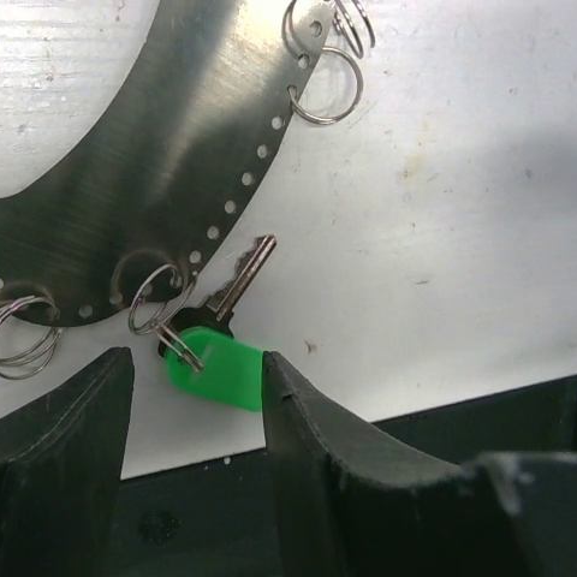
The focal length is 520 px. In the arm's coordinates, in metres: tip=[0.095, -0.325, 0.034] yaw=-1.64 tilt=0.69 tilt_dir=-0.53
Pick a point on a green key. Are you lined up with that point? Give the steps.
Green key: at (227, 381)
Where the gripper would land, going straight down: (175, 330)
Offset right in the picture ≈ 0.017 m
Offset up in the picture ≈ -0.020 m
Picture right, in the arm's axes = (cos(yaw), sin(yaw)) = (cos(-1.64), sin(-1.64)) = (-0.069, -0.998)
Picture up, in the arm's axes = (-sin(yaw), cos(yaw)) = (0.998, -0.069)
Move = offset right × picture right + offset up × picture up = 0.017 × (-0.069, -0.998) + (-0.020) × (0.998, -0.069) = (-0.021, -0.016) m
Goal = tip + move = (0.095, -0.325) + (-0.021, -0.016) = (0.074, -0.341) m
Length of the move = √((-0.021)² + (-0.016)²) = 0.026 m
Lined up (within 0.02 m)? 0.026 ≥ 0.02, so no
